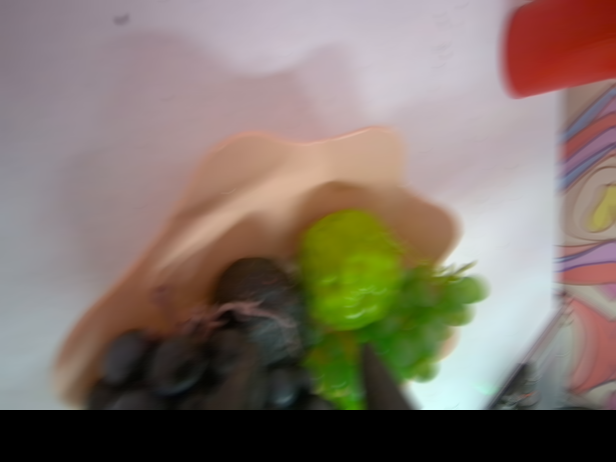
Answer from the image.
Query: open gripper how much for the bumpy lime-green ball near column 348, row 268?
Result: 0.068 metres
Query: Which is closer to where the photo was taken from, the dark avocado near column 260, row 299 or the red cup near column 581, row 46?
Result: the dark avocado
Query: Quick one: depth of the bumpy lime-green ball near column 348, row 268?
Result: 0.144 metres
